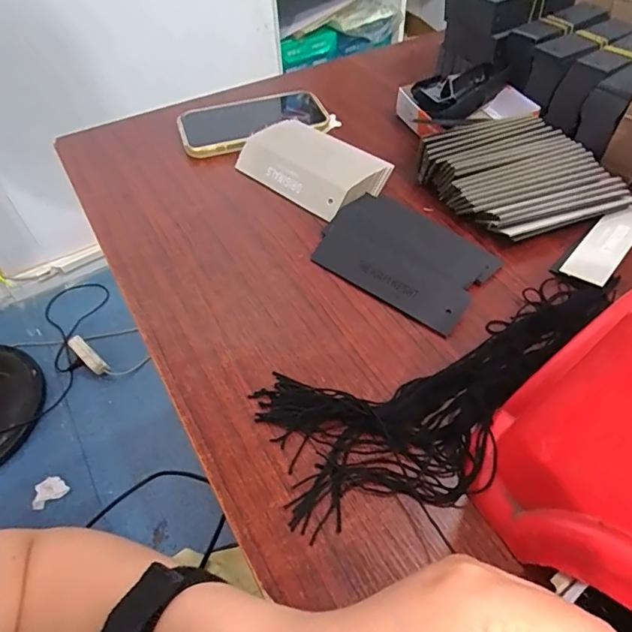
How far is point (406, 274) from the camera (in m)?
0.377
